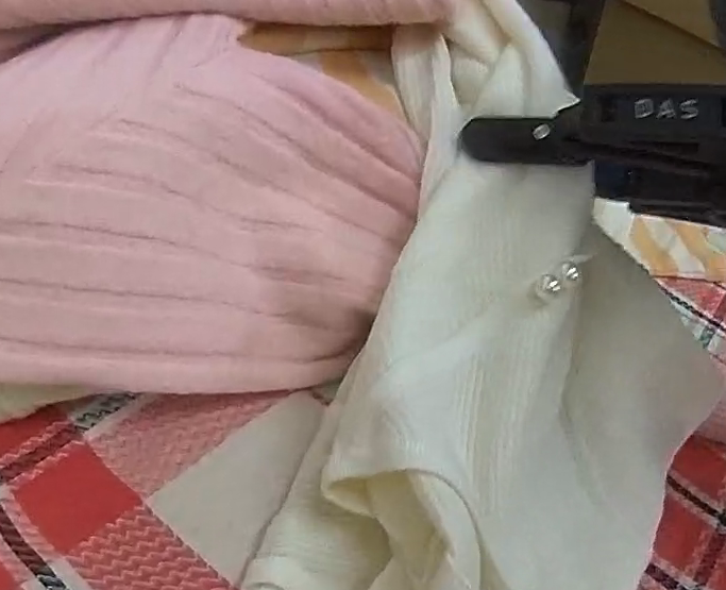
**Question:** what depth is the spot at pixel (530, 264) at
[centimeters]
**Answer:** 23.4 centimeters

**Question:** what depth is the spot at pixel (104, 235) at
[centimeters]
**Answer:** 20.2 centimeters

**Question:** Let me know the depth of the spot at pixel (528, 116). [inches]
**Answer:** 11.0 inches

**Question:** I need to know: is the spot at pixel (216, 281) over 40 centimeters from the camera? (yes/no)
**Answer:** no

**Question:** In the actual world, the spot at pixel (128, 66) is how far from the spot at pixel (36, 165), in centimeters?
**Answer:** 5.2 centimeters

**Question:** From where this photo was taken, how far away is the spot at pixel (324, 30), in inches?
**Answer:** 10.8 inches

